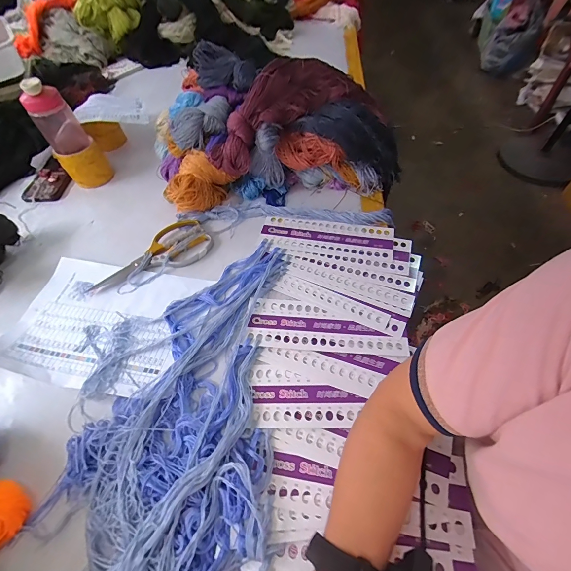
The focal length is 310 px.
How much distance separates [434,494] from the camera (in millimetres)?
335

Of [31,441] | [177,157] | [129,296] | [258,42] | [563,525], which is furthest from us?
[258,42]

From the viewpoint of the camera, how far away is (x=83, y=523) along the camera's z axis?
0.36m

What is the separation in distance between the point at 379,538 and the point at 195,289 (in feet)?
1.37

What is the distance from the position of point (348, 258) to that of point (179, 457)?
1.262 feet

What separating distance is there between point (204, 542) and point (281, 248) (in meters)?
0.42

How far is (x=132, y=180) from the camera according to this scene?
0.72m

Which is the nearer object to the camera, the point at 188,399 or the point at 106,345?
the point at 188,399

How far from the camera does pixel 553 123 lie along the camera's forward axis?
1998 mm

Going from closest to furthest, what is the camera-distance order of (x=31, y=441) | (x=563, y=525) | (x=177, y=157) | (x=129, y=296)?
(x=563, y=525)
(x=31, y=441)
(x=129, y=296)
(x=177, y=157)

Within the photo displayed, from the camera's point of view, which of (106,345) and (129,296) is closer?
(106,345)

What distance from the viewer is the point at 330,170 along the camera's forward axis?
2.102 feet

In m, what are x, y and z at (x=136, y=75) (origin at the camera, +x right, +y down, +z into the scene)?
(-0.487, -0.692, 1.068)

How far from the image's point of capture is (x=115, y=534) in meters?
0.33

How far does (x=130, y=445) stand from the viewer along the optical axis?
0.38 meters

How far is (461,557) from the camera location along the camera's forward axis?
30.7 cm

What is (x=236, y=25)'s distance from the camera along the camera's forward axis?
1.19m

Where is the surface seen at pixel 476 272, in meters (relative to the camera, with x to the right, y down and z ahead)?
(0.818, -0.056, 1.310)

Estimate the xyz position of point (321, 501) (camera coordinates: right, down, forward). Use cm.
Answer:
(4.1, 24.1, 34.2)

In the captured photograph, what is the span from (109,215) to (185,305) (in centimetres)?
30.2

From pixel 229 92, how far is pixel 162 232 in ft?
0.92

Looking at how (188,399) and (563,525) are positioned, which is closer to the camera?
(563,525)

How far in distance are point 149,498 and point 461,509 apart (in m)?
0.34
